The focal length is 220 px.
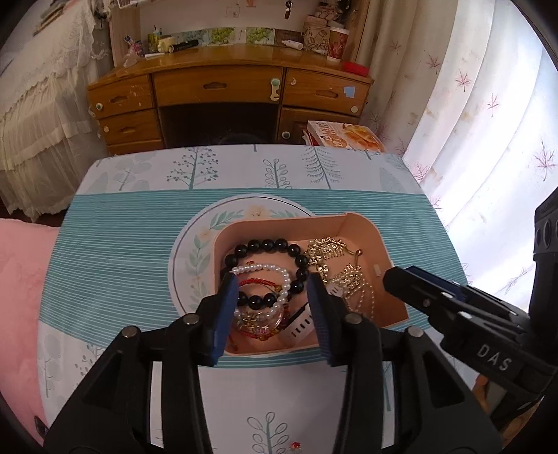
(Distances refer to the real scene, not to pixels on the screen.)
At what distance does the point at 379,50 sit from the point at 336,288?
1.011 m

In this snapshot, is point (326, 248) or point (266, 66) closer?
point (326, 248)

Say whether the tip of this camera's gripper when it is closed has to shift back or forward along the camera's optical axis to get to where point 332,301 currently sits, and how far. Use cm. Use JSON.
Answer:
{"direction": "back", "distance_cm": 4.9}

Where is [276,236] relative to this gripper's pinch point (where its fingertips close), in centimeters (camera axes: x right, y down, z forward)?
(0.3, -1.8, 10.8)

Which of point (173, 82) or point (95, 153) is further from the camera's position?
point (95, 153)

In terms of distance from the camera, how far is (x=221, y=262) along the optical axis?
0.210 meters

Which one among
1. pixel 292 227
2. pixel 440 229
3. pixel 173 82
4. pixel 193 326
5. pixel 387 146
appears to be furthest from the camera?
pixel 387 146

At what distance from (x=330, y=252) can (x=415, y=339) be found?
202 millimetres

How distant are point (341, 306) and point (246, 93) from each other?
82.0cm

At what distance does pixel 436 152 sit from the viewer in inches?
17.57

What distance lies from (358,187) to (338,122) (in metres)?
0.635

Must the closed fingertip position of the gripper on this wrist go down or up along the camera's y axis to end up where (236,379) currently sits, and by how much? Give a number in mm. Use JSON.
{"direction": "down", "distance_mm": 109}

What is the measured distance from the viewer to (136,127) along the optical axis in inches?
29.09

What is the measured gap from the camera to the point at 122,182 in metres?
0.280

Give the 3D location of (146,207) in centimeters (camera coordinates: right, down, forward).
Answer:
(-17.3, -1.9, 25.7)

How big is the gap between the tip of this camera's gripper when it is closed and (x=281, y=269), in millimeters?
86

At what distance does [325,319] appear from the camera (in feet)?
0.235

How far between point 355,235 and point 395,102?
754 millimetres

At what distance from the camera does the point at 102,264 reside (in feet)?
0.655

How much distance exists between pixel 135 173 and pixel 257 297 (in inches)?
10.93

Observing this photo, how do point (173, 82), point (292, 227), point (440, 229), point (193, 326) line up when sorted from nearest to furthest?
point (193, 326)
point (292, 227)
point (440, 229)
point (173, 82)

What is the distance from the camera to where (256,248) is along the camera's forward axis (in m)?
0.230

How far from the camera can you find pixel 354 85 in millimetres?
701

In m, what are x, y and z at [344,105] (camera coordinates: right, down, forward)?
(0.300, -0.490, 0.780)

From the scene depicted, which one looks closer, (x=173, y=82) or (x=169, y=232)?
(x=169, y=232)

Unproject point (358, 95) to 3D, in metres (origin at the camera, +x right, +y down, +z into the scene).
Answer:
(0.357, -0.525, 0.737)

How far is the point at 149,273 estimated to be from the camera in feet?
0.673
